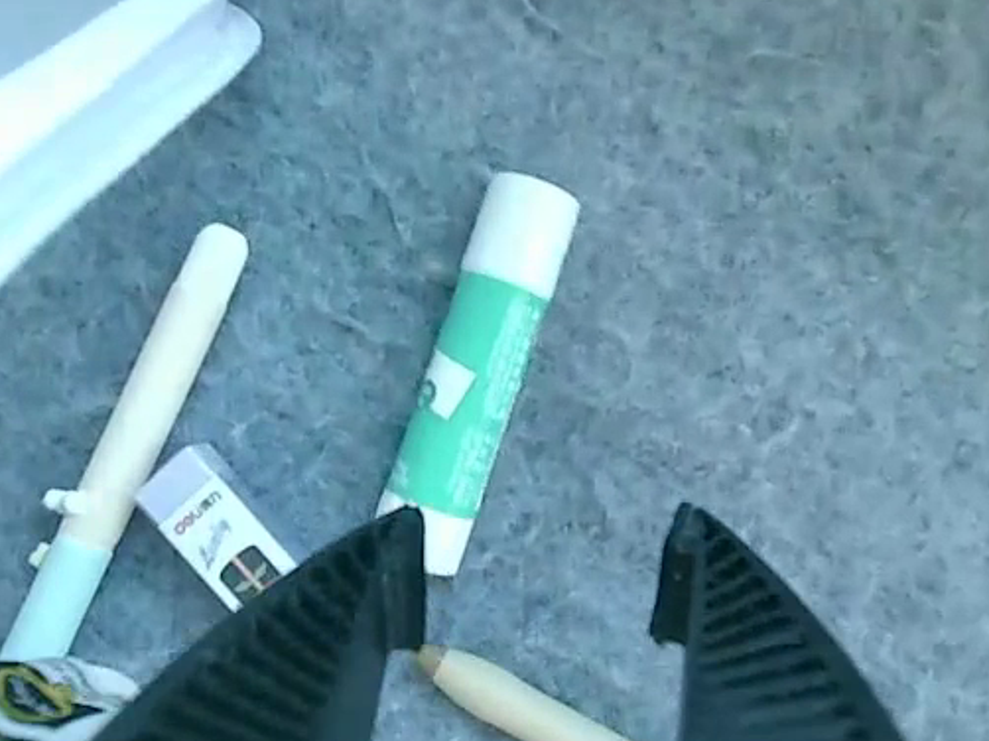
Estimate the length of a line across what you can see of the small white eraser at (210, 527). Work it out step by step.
True size: about 1.6 cm
Endpoints: (177, 552), (244, 503)
Size in pixels = sqrt((244 - 177)^2 + (552 - 503)^2) = 83 px
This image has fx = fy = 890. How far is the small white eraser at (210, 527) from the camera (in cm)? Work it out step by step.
Depth = focal length * true size / size in pixels = 890 * 1.6 / 83 = 17.2 cm
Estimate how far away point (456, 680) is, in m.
0.186
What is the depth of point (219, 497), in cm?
18.1
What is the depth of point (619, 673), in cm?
19.4
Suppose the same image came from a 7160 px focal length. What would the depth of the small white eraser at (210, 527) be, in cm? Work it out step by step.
Depth = focal length * true size / size in pixels = 7160 * 1.6 / 83 = 138.0 cm
